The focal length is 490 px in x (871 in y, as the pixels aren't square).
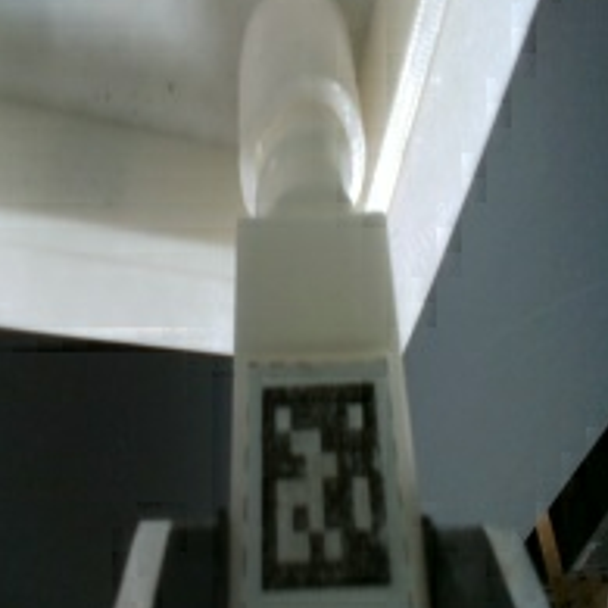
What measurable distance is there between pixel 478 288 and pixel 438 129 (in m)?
0.087

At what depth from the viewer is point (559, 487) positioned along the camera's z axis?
0.937 feet

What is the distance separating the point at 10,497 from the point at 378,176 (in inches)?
8.05

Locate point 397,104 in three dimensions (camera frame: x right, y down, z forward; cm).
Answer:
(2.3, -2.7, 12.1)

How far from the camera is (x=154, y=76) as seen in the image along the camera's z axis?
142 mm

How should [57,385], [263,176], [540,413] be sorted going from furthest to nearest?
[540,413], [57,385], [263,176]

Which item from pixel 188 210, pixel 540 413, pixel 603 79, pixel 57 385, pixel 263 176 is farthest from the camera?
pixel 540 413

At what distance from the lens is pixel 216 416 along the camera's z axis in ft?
0.728

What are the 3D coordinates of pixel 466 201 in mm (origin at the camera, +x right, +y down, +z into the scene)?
(59, -21, 180)

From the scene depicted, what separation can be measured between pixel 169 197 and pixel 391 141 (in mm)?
63

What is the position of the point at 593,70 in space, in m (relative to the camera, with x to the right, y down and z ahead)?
(0.093, -0.042, 0.160)

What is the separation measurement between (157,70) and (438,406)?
157 mm

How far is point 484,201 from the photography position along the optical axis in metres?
0.181

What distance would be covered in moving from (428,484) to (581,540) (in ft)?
2.685

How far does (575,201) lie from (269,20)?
0.125 m

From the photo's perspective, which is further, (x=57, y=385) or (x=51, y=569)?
(x=51, y=569)

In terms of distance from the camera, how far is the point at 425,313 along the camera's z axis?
0.205m

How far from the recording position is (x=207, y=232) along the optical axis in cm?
13.8

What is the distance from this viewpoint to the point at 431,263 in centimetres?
14.7

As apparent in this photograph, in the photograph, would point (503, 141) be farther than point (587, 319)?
No

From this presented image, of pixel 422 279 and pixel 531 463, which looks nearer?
pixel 422 279

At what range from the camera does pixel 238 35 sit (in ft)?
0.456

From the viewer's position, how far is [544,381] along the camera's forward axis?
235 mm
